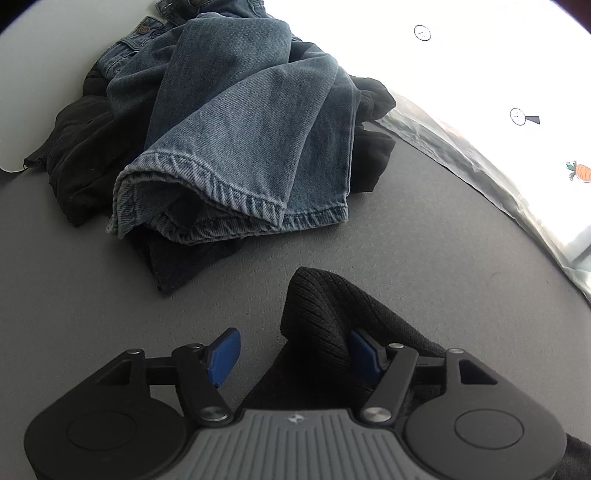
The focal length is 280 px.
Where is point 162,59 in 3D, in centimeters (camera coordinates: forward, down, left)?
(17.7, -19.4, 12.1)

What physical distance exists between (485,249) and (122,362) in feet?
1.155

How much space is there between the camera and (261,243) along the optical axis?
8.62 inches

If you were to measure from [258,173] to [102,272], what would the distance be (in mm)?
143

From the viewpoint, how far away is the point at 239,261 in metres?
0.207

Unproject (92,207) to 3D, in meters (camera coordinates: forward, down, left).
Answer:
(0.194, -0.056, 0.180)

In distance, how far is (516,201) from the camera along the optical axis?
323 mm

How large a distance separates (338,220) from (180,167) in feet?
0.443

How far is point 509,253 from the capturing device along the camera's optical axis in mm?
281

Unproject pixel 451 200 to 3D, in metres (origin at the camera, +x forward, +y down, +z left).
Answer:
(0.311, -0.091, -0.205)

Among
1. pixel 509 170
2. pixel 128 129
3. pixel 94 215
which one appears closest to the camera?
pixel 128 129

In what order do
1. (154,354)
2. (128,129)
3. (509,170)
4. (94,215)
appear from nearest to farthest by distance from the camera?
(154,354)
(128,129)
(94,215)
(509,170)

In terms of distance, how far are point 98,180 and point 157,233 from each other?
0.085 meters

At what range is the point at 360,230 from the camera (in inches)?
9.72

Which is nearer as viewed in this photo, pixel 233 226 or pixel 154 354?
pixel 154 354

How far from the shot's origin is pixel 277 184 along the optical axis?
7.23 inches

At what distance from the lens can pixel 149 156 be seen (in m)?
0.127

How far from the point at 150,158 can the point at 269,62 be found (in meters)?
0.137

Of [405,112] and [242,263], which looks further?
[405,112]

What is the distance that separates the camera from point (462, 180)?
35.1cm

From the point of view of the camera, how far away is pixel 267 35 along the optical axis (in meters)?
0.173

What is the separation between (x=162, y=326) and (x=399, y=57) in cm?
47.9
